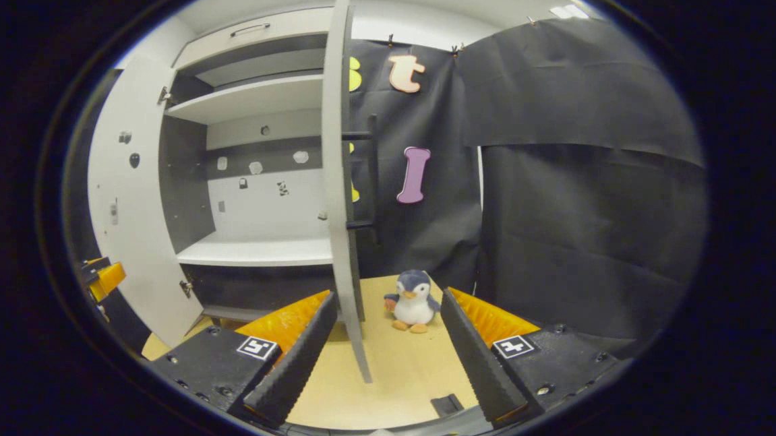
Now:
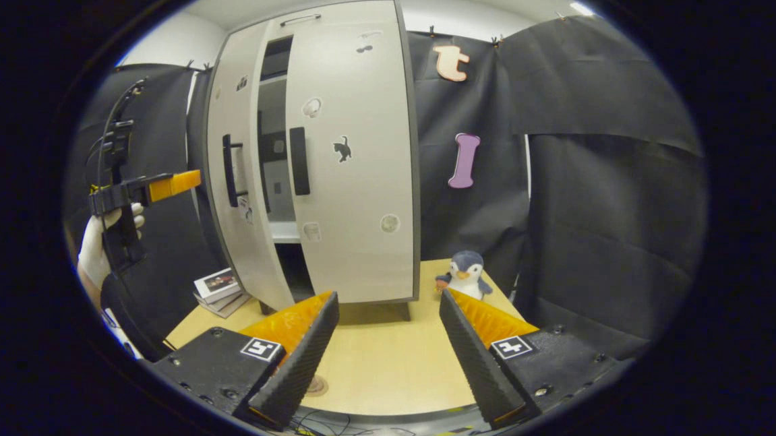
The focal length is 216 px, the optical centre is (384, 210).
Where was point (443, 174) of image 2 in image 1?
[392, 190]
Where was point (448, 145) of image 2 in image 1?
[397, 159]
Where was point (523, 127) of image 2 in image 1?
[476, 139]
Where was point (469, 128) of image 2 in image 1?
[419, 141]
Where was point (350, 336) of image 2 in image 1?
hidden
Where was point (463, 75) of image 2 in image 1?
[417, 86]
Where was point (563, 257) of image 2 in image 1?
[521, 268]
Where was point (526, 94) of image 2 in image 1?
[482, 105]
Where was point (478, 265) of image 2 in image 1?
[424, 284]
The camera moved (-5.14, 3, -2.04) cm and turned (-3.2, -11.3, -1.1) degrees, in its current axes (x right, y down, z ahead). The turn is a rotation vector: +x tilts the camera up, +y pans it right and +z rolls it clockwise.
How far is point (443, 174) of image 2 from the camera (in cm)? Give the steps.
Same point in image 1: (392, 190)
Lens distortion: small
With the camera's turn undone = (392, 190) rotated by (3.2, 11.3, 1.1) degrees = (436, 178)
Shift in x = 436 - 443 = -7 px, too small to triangulate
Estimated depth ≈ 98.1 cm
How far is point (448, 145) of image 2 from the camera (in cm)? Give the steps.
Same point in image 1: (397, 159)
Lens distortion: too large to triangulate
Estimated depth ≈ 94.3 cm
